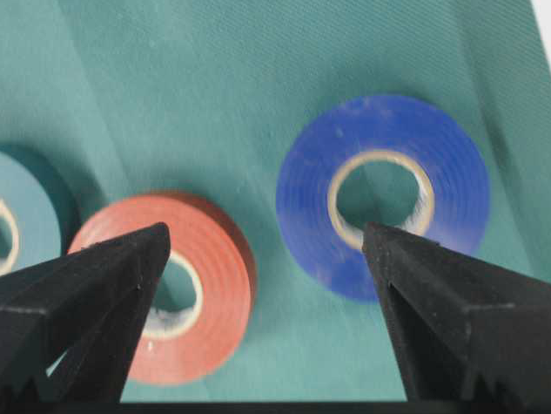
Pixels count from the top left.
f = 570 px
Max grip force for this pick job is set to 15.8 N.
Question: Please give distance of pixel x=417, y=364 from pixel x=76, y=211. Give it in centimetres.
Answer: It's about 15.9 cm.

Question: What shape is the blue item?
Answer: It's a round ring with a hole through the middle.

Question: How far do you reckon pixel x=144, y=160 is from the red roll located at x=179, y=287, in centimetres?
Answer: Around 5.3 cm, point to point.

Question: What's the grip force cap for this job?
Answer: The grip force cap is 15.8 N.

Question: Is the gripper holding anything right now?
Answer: No, the jaws are open with nothing gripped between them.

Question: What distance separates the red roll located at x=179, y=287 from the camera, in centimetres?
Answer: Somewhere near 23.0 cm.

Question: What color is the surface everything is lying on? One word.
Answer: Green

